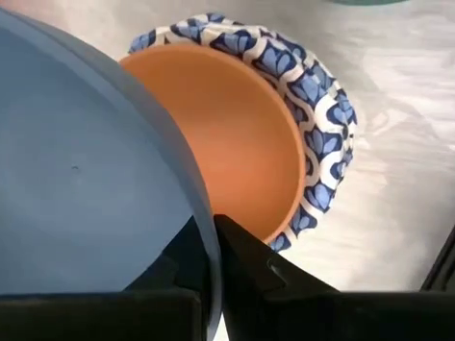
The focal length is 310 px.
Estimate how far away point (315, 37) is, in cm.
23.3
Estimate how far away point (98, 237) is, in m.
0.134
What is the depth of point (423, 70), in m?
0.220
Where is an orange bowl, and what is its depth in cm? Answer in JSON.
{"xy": [267, 185], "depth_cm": 19.7}
